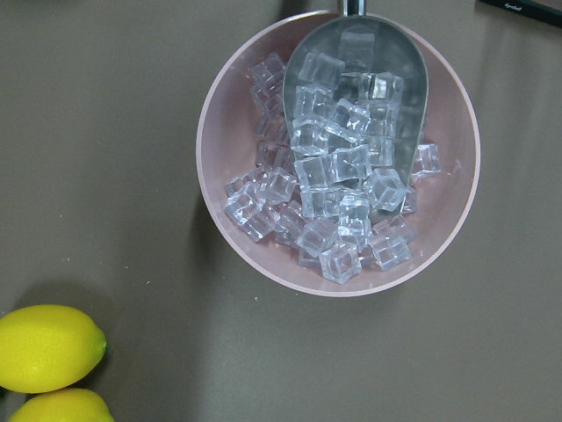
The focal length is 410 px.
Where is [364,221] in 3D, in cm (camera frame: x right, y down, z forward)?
(6.1, 0.9, 29.7)

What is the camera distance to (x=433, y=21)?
0.39m

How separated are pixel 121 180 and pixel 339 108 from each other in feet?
0.68

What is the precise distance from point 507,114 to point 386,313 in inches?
8.82

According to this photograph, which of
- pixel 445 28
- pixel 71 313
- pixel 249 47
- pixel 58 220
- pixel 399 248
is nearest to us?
pixel 249 47

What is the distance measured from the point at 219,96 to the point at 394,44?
0.417ft

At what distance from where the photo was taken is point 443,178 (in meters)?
0.33

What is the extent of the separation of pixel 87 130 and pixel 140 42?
0.09 m

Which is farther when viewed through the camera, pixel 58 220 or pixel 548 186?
pixel 548 186

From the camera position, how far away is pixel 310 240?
0.31m

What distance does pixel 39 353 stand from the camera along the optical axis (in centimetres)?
30.5

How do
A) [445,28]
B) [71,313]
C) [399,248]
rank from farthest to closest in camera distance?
[445,28]
[71,313]
[399,248]

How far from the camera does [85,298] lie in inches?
14.35

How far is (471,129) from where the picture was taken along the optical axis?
291 mm

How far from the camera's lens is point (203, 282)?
0.37m

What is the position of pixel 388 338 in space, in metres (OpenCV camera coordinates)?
(0.100, 0.121, 0.383)

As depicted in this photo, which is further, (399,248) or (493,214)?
(493,214)

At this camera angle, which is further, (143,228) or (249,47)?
(143,228)

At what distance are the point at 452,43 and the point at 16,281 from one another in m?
0.46

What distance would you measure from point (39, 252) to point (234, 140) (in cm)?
20.4

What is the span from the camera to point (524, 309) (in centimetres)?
39.2

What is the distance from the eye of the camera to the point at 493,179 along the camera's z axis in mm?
390

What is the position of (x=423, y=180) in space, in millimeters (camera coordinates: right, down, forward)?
(119, -24, 342)
